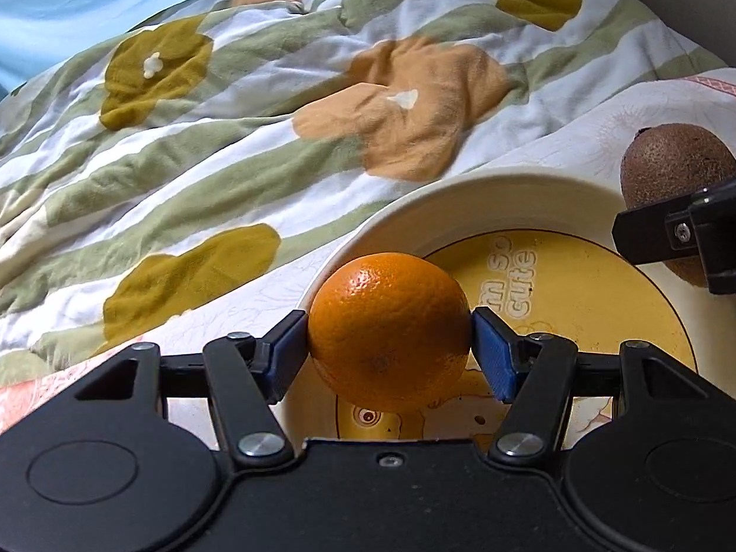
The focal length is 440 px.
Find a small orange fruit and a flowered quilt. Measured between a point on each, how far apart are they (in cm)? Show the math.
Small orange fruit: at (389, 329), depth ~ 12.4 cm
Flowered quilt: at (213, 143), depth ~ 57.8 cm
Gap across the image ~ 28.6 cm
Depth gap = 57.8 - 12.4 = 45.4 cm
Straight-line distance = sqrt(gap across the image**2 + depth gap**2) = sqrt(28.6**2 + 45.4**2) = 53.7 cm
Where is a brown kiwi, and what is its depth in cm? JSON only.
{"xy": [670, 159], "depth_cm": 12.1}
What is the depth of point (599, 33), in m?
0.56
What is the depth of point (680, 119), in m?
0.25
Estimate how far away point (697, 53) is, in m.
0.49
